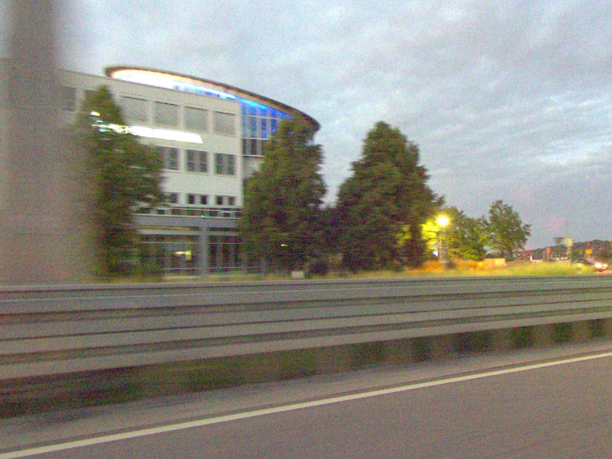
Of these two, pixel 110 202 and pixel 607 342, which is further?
pixel 110 202

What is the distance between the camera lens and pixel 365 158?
37.4 metres

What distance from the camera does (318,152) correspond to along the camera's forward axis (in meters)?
38.3

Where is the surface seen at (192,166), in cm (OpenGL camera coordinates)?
(-980, 520, -4411)

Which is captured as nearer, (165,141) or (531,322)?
(531,322)

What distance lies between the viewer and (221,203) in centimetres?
4852

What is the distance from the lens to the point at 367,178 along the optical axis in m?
36.6

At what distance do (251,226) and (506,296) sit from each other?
30.1m

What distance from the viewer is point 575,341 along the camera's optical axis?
823 centimetres

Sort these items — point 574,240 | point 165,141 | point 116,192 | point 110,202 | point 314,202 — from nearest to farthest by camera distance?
point 110,202 < point 116,192 < point 314,202 < point 574,240 < point 165,141

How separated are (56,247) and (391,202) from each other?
30429 millimetres

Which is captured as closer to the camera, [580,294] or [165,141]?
[580,294]

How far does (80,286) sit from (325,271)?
35.3 m

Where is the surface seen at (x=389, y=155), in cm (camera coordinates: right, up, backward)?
(618, 520, -3629)

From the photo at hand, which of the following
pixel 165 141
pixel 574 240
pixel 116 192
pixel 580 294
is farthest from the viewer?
pixel 165 141

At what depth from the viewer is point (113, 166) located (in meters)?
25.0

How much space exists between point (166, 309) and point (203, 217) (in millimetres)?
34567

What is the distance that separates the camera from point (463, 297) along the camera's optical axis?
6722mm

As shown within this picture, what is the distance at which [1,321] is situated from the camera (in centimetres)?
422

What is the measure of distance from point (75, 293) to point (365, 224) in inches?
1225

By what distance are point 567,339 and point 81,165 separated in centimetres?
814

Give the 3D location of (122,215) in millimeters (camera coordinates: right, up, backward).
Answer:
(-8902, 640, -24737)

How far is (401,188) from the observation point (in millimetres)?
35504
